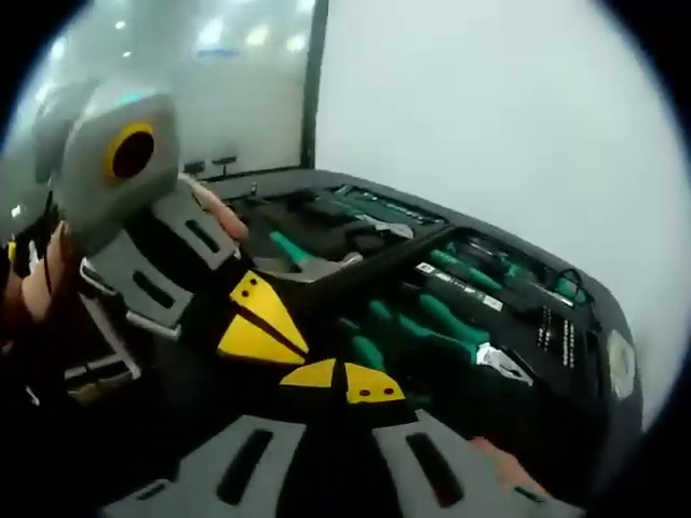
[INFO] nearest to cam (the point at (427,76)|the point at (371,179)): the point at (427,76)
[INFO] direct distance the point at (279,92)–the point at (214,343): 1000 mm
[INFO] the point at (172,152)/the point at (346,263) closer to camera: the point at (172,152)
[INFO] the point at (279,92) distance to camera: 740 mm
[INFO] foreground pick, the point at (214,343) vs the point at (308,87): the point at (214,343)
